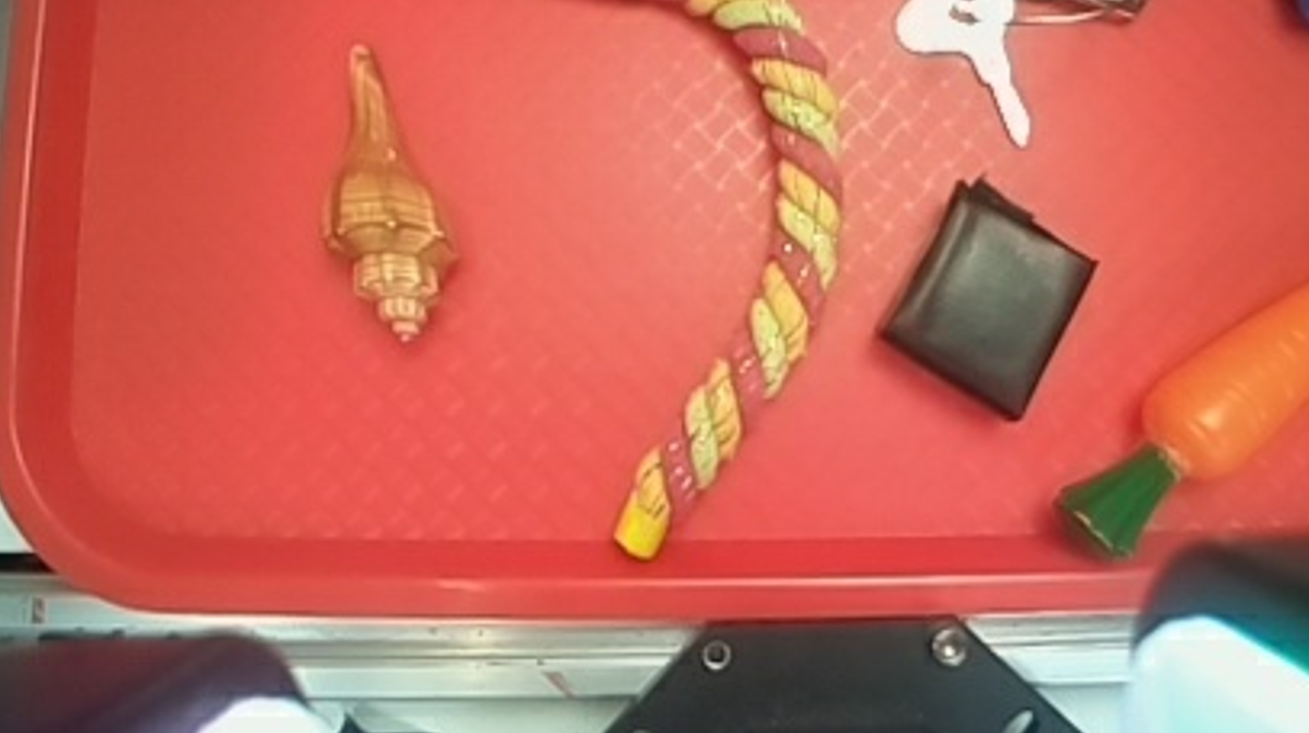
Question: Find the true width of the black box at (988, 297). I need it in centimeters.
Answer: 4.1

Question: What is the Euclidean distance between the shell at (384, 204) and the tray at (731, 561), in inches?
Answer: 5.0

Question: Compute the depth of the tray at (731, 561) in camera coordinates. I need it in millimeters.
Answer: 273

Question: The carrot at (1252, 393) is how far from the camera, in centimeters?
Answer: 26.9

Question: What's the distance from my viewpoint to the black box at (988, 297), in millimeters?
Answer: 273

